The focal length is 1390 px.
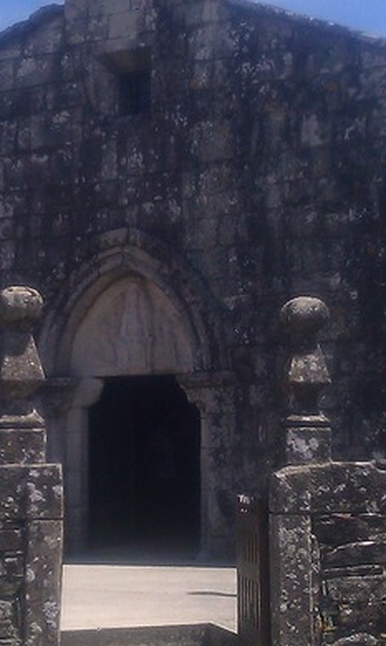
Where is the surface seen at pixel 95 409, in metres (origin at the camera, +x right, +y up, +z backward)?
(-1.12, -0.99, -15.91)

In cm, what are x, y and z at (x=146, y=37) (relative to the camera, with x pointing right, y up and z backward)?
(-48, 293, -1419)

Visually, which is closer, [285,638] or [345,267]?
[285,638]

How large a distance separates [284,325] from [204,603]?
280cm

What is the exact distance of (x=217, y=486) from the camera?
13364 millimetres

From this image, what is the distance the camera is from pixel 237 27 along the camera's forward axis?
13.7 meters

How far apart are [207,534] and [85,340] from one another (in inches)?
98.1

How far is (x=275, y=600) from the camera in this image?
7641 mm

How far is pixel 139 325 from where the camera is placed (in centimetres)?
1430

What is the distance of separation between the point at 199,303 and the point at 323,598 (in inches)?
243

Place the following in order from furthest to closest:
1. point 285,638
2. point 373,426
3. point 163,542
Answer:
point 163,542 → point 373,426 → point 285,638

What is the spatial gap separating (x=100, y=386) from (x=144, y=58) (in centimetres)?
345

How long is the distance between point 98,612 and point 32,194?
6054 millimetres

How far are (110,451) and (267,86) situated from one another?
5204 millimetres

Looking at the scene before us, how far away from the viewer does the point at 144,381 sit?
16.6 metres

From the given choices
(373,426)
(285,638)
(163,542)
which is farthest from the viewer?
(163,542)

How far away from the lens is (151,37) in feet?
46.5

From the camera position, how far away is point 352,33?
12.8 meters

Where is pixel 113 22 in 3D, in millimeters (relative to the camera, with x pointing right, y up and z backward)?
(-831, 3142, -14470)

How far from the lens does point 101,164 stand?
47.1 feet

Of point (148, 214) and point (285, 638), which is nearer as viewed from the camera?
point (285, 638)

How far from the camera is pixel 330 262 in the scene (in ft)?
42.0

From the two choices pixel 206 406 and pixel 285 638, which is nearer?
pixel 285 638
